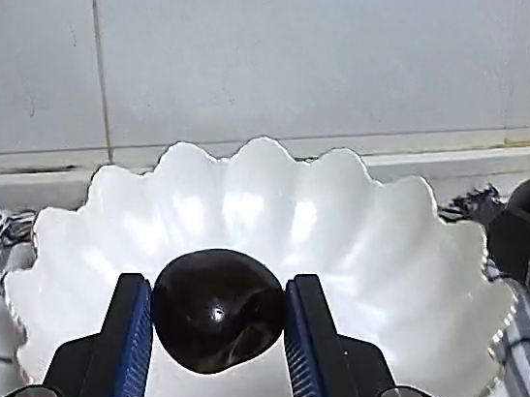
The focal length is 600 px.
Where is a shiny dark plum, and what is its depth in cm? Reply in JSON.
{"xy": [221, 309], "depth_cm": 11.6}
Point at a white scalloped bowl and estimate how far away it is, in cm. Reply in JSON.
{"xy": [404, 278], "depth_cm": 37.8}
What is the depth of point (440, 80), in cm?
46.0
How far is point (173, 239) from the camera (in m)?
0.416
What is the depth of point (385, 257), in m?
0.398
